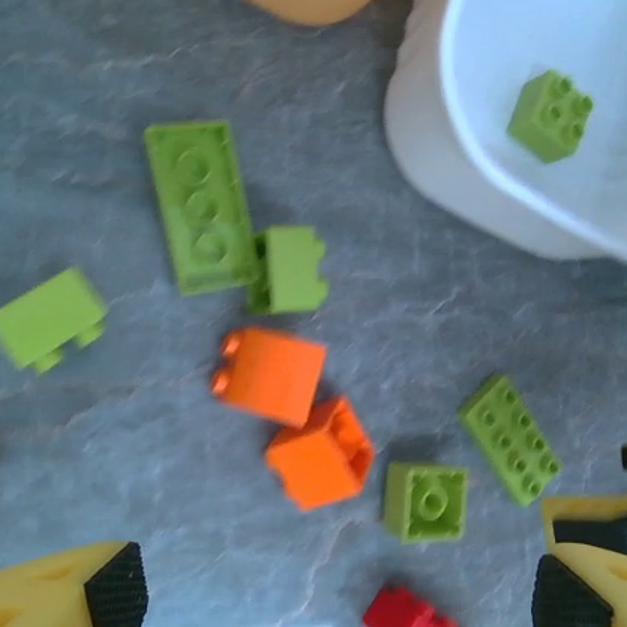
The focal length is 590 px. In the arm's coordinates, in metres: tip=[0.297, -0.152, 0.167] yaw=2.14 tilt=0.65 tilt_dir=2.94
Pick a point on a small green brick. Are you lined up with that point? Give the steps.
Small green brick: pixel (42, 315)
Going straight down, the gripper lands at: (157, 443)
Gap right in the image ≈ -0.040 m
Gap up in the image ≈ 0.048 m
Image right, in the arm's axes = (cos(yaw), sin(yaw)) = (cos(2.14), sin(2.14)) = (-0.539, 0.842)
Image up, in the arm's axes = (-sin(yaw), cos(yaw)) = (-0.842, -0.539)
Move = gap right × image right + gap up × image up = -0.040 × (-0.539, 0.842) + 0.048 × (-0.842, -0.539) = (-0.019, -0.060) m
Target = tip + move = (0.297, -0.152) + (-0.019, -0.060) = (0.278, -0.212) m
Distance to move = √((-0.019)² + (-0.060)²) = 0.063 m
Lined up (within 0.02 m)? 0.063 ≥ 0.02, so no
